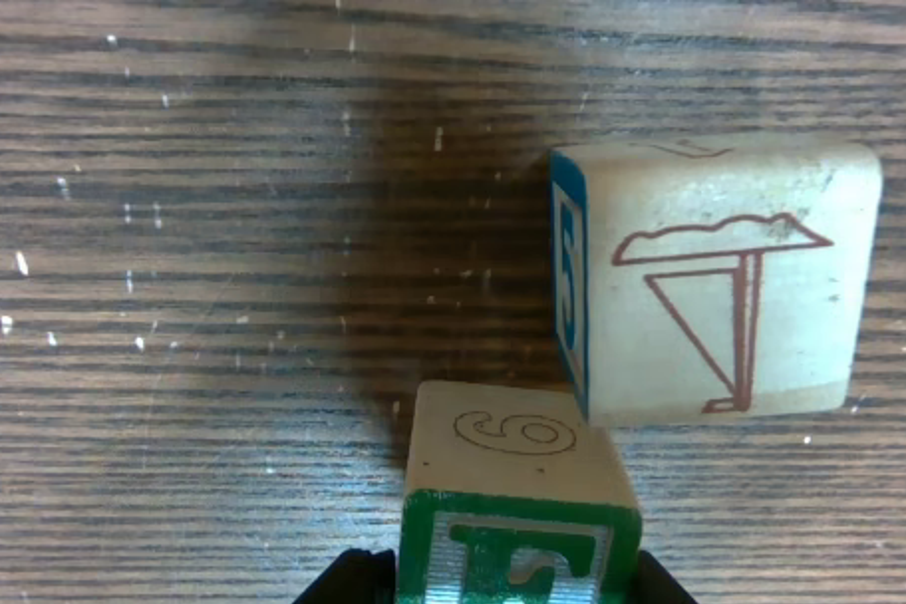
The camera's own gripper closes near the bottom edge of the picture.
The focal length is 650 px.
side offset from the gripper to the cream cube at <714, 227>:
1.0 inches to the right
the red drawing at <648, 247> left-right offset from the gripper axis:
0.7 inches to the right
distance from fingertips to the green-faced cube at <521, 535>:
0.8 inches
the cream cube at <714, 227> range from camera:
2.6 inches
